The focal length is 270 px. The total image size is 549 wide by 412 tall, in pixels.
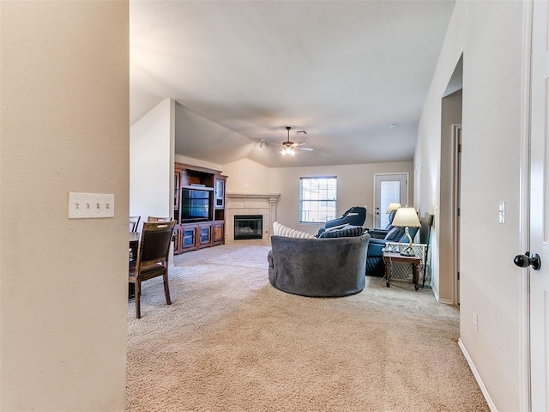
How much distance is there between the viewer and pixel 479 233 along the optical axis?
1.78 m

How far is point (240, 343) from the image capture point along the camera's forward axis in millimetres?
2176

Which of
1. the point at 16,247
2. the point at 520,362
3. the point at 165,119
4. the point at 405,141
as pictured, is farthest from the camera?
the point at 405,141

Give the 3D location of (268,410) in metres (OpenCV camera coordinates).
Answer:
(-0.03, 1.10, 1.47)

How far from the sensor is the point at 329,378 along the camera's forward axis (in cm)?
174

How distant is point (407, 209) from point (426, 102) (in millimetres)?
1833

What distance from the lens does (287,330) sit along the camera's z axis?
2424 millimetres

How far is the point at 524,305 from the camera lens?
117 centimetres

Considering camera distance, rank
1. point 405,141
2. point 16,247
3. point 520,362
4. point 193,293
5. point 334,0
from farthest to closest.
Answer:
1. point 405,141
2. point 193,293
3. point 334,0
4. point 520,362
5. point 16,247

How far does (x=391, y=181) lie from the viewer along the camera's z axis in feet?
26.2

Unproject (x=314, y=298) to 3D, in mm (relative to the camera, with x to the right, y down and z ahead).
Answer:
(475, 1097, 3256)

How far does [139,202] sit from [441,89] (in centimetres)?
491

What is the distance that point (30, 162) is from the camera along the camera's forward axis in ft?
3.36

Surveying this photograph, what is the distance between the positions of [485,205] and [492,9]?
112 cm

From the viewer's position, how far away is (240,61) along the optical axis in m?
3.37

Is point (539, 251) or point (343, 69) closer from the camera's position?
point (539, 251)

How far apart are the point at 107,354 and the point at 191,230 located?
5.18 m

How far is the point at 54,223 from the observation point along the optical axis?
110 centimetres

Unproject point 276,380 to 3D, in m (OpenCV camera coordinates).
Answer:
(0.01, 1.10, 1.72)

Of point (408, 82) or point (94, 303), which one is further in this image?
point (408, 82)

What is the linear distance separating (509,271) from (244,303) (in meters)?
2.42

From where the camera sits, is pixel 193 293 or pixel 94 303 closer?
pixel 94 303

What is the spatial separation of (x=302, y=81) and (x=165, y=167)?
269 centimetres
